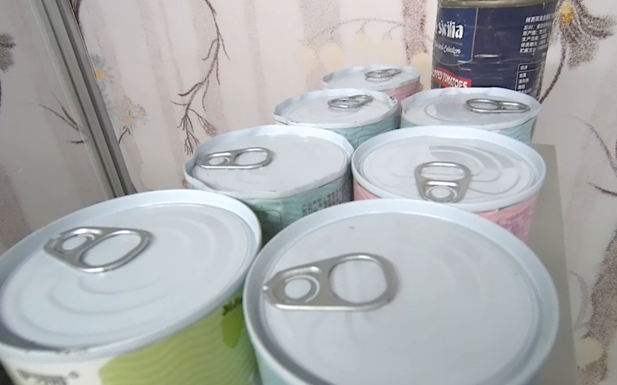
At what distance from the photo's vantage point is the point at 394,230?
0.376 ft

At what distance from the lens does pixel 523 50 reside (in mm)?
228

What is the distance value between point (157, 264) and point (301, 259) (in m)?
0.042

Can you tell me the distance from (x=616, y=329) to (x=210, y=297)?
1.872 ft

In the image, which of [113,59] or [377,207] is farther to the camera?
[113,59]

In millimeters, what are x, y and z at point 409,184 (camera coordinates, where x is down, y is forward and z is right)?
(-2, 142, 39)

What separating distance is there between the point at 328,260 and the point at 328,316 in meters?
0.020

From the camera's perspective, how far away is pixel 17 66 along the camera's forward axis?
2.018ft

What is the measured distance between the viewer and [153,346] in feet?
0.283

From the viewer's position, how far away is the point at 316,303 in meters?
0.092

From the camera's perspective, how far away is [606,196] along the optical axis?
0.411 m

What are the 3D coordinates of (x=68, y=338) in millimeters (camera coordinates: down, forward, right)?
(32, 89, -55)

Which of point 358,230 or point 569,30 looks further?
point 569,30

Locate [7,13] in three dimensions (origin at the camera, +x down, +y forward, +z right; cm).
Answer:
(-23.7, 59.9, -42.9)

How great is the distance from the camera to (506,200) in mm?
124

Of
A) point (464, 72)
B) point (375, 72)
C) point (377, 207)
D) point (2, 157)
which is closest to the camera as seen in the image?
point (377, 207)

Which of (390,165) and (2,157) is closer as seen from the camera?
(390,165)

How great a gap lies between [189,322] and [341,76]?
0.825 ft

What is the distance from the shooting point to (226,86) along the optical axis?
58.7 centimetres

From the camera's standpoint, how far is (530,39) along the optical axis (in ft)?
0.743

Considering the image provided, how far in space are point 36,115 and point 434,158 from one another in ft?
2.260

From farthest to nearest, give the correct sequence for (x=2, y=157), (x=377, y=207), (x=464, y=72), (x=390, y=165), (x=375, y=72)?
(x=2, y=157) → (x=375, y=72) → (x=464, y=72) → (x=390, y=165) → (x=377, y=207)

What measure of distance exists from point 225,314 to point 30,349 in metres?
0.042
